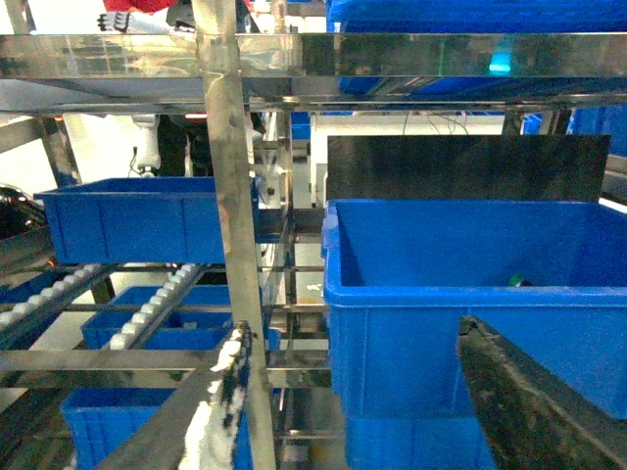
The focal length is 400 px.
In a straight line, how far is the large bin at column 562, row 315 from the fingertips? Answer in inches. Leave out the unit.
14.1
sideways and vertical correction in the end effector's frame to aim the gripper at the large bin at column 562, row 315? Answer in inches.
right: 8.8, down: 7.2
